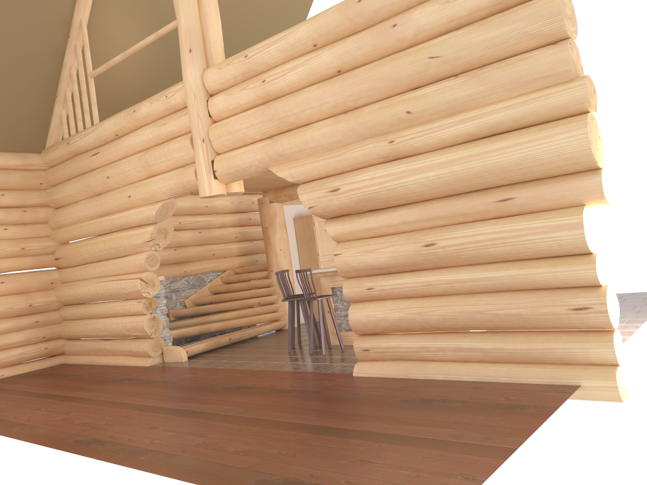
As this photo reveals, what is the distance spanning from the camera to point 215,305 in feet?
38.6

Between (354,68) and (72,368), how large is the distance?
7.87 m

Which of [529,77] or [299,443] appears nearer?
[299,443]

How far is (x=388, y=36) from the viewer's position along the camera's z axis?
6.30m

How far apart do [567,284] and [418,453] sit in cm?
231

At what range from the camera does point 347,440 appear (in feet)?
14.8

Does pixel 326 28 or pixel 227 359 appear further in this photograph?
pixel 227 359

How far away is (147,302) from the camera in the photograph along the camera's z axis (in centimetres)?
979

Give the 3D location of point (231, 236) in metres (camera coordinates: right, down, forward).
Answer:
(-2.13, -0.14, 13.00)

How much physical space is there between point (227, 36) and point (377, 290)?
362 inches

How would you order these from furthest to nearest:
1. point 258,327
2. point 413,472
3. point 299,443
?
point 258,327 → point 299,443 → point 413,472

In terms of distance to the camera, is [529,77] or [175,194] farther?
[175,194]

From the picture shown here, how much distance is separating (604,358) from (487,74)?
2914 mm

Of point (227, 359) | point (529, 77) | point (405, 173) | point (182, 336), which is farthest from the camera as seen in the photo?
point (182, 336)

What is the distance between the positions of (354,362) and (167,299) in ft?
17.8

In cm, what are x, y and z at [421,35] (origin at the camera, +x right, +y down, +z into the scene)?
(107, -226, 612)

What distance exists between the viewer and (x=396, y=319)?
21.0 feet

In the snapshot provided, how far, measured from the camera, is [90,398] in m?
7.61

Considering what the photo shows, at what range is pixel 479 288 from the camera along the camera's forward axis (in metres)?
5.80

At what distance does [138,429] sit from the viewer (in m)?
5.74

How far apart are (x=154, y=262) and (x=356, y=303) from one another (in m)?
4.49

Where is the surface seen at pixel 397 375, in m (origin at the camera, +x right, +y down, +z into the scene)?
(0.84, 1.51, 6.37)

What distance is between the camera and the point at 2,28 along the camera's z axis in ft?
32.6
